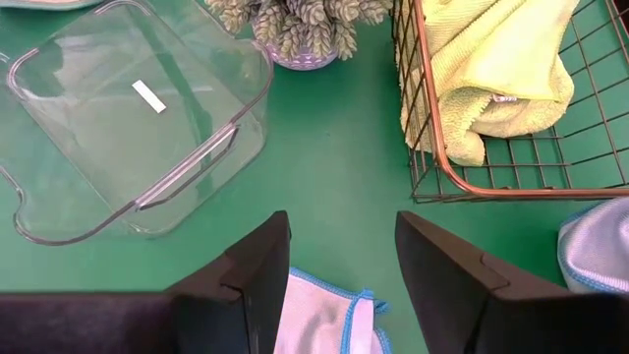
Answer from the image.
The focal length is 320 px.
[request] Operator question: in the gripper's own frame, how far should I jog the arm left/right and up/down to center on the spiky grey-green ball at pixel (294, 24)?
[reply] 2.6 cm to the left, 8.0 cm up
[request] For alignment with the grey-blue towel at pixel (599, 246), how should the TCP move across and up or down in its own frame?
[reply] 18.6 cm to the right, 6.5 cm down
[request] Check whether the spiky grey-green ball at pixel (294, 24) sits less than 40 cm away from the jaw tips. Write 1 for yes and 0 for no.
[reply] 1
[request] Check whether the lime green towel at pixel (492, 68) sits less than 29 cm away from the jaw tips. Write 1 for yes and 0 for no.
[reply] 1
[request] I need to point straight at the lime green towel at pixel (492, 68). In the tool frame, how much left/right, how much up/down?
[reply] 11.1 cm to the right, 5.0 cm up
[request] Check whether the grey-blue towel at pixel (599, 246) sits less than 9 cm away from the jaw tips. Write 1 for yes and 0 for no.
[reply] 0
